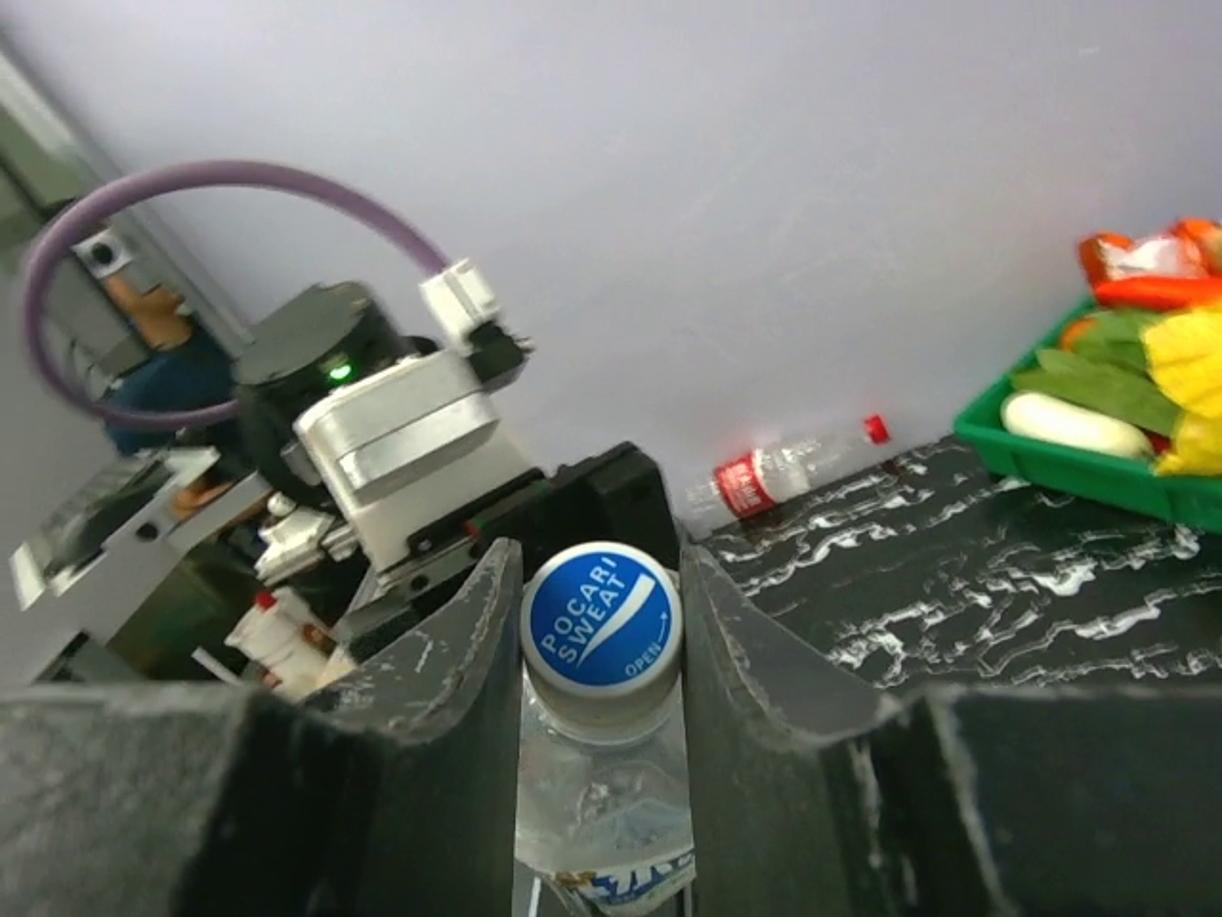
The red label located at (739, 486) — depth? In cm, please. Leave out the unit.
81.9
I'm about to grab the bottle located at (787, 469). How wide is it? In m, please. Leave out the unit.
0.063
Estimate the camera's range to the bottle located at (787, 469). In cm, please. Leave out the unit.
81.7
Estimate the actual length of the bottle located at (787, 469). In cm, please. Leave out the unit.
23.3
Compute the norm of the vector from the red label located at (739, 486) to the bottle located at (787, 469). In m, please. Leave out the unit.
0.055
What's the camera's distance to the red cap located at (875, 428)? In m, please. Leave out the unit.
0.784
